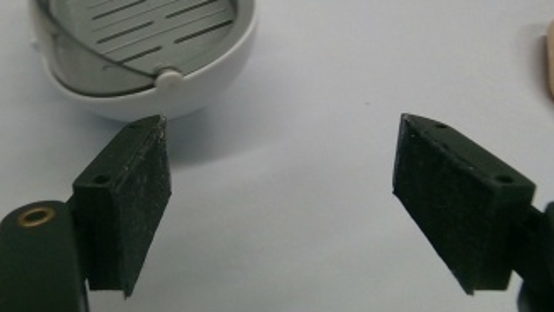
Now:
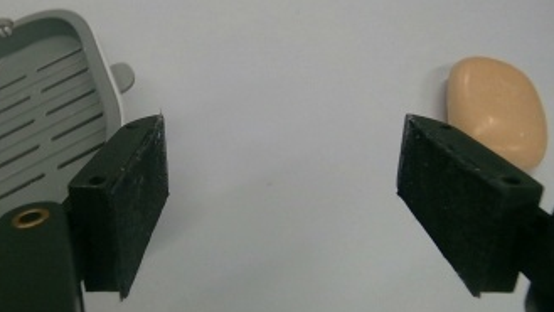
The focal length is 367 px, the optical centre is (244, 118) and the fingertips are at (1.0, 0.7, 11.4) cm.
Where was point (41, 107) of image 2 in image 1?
out of view
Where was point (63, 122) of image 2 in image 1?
[176, 3]
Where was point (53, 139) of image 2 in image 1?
[167, 17]
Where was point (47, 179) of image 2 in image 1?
[163, 52]
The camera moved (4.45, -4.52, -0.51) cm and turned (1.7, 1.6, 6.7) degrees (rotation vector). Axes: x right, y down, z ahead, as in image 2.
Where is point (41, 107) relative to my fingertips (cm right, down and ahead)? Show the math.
Same point in image 1: out of view, so can't triangulate
Estimated depth ≈ 18.0 cm
Right of the camera ≈ -10.1 cm
Down from the camera ≈ -0.6 cm
From the fingertips = (right, down, depth) − fingertips = (-10.1, -0.6, 18.0) − (1.0, 0.7, 11.4) = (-11.1, -1.3, 6.6) cm
Between the fingers? no
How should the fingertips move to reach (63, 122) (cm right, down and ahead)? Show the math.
Same point in image 1: (176, 3)
Lens distortion: small
Without the rotation = (176, 3) rotated by (-1.7, -1.6, -6.7) degrees = (154, 23)
Shift in y = 23 − 122 = -99 px
Pixels from centre = 23 − 118 = -95 px
Depth = (focal length × move down − pixels from centre × move ahead) ÷ shift = (367 × (-4.52) − (-95) × (-0.51)) ÷ (-99) = (-1658.84 − 48.45) ÷ (-99) = -1707.29 ÷ (-99) = 17.2 cm
Right of the camera = (x − centre x) × depth ÷ focal length = (63 − 244) × 17.2 ÷ 367 = -8.5 cm
Down from the camera = (y − centre y) × depth ÷ focal length = (122 − 118) × 17.2 ÷ 367 = 0.2 cm
From the fingertips = (right, down, depth) − fingertips = (-8.5, 0.2, 17.2) − (1.0, 0.7, 11.4) = (-9.5, -0.5, 5.8) cm
Between the fingers? no
